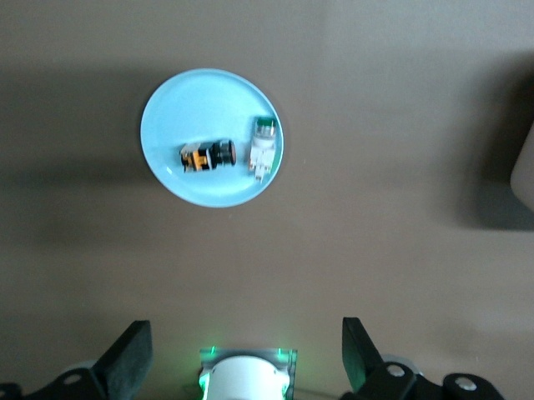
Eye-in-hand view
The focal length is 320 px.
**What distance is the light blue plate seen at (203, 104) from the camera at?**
I'd estimate 16.1in.

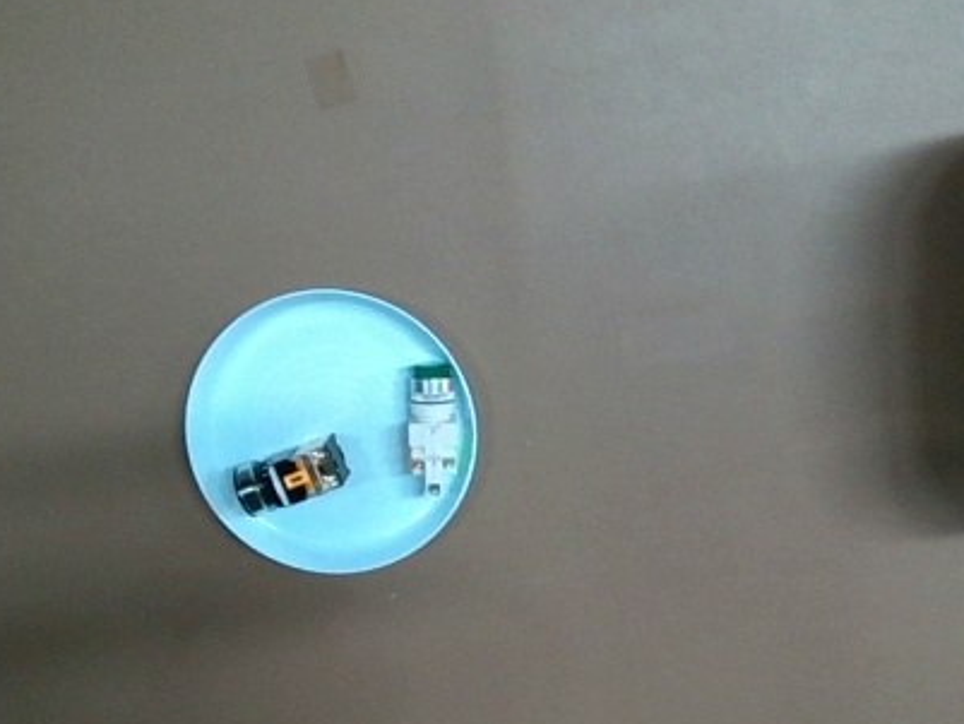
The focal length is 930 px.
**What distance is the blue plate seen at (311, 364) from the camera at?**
I'd estimate 23.4in.

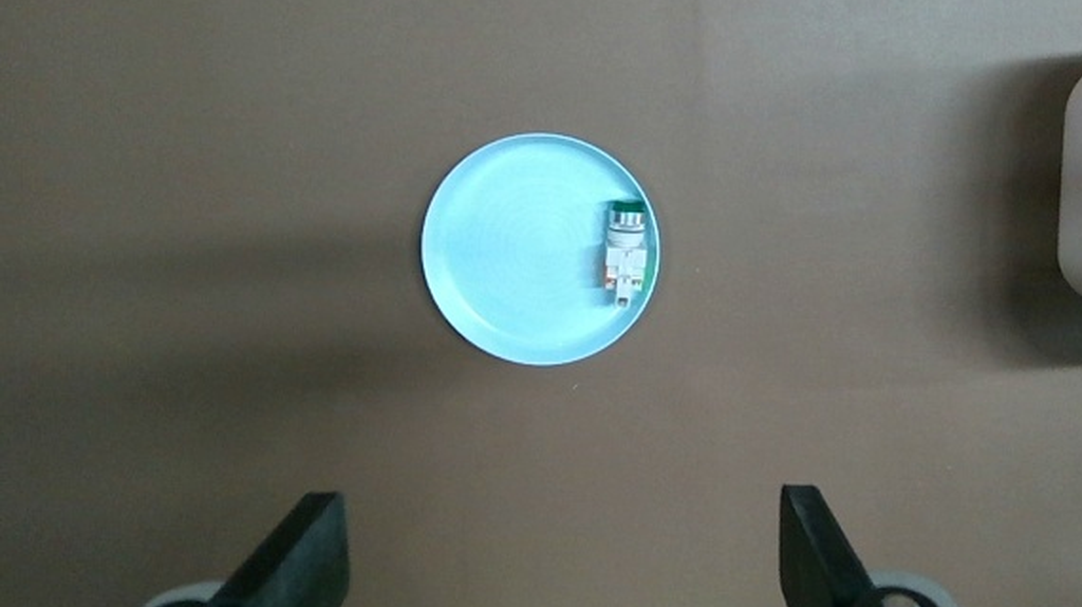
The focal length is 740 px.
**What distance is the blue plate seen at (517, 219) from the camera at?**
I'd estimate 22.9in.

